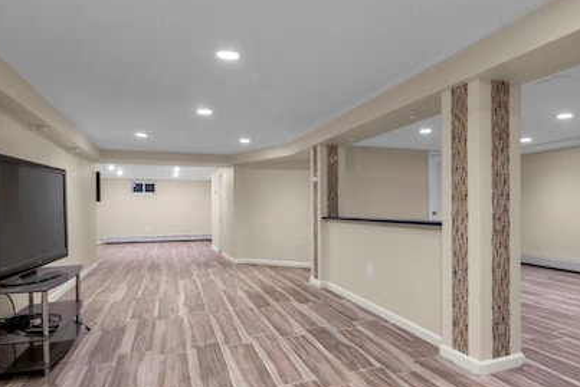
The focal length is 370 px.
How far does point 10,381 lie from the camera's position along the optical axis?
2.70 m

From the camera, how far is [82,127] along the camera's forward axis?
5544 mm

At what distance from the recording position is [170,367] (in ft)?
9.24

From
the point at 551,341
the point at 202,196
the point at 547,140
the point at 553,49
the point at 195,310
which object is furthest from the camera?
the point at 202,196

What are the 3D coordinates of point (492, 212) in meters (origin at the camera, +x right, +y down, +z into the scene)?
(1.46, 0.14, 2.51)

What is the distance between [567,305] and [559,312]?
0.41 meters

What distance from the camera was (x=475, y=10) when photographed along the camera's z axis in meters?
2.07

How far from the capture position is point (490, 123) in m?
2.50

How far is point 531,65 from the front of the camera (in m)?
2.24

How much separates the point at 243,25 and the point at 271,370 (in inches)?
92.6

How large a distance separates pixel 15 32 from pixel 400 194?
5894mm

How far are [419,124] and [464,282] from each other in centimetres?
275

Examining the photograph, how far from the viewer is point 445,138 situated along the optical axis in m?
2.83

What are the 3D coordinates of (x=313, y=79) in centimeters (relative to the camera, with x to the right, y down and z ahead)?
(23, -102, 338)

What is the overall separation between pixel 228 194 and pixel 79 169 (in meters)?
3.01

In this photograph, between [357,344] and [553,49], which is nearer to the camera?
[553,49]

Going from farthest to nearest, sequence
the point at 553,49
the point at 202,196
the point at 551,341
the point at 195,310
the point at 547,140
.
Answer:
the point at 202,196 → the point at 547,140 → the point at 195,310 → the point at 551,341 → the point at 553,49

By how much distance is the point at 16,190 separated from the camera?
9.74 ft

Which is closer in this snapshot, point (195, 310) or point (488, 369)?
point (488, 369)

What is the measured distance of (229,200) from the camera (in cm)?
852

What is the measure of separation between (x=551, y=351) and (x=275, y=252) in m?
5.56

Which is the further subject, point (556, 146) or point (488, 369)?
point (556, 146)

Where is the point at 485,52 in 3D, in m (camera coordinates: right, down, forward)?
(1.31, -0.93, 2.37)
